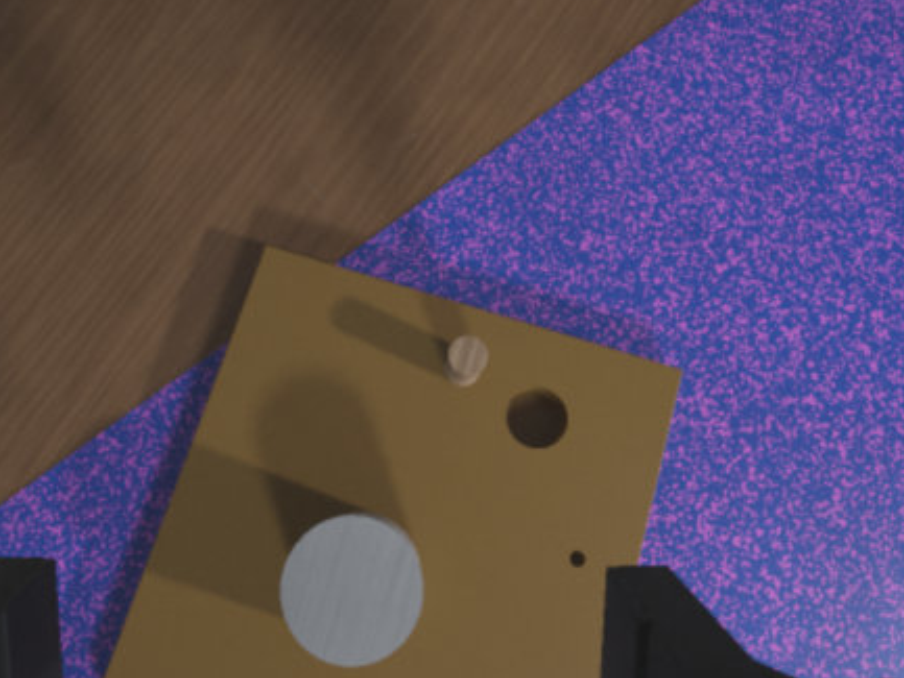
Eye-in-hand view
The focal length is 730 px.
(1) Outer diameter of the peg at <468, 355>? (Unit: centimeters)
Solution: ~1.0cm
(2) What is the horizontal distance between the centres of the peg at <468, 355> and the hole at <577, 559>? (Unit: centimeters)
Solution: ~5.8cm
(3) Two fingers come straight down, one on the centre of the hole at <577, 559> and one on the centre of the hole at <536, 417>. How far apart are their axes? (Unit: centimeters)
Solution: ~3.8cm
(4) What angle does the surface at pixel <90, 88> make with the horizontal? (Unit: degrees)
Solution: ~0 deg
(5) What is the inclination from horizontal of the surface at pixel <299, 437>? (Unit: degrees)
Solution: ~0 deg
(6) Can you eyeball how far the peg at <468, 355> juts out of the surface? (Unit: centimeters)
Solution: ~2.0cm
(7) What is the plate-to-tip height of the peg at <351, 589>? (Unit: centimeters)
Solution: ~2.8cm
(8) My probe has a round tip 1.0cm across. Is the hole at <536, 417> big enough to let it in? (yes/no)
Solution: yes
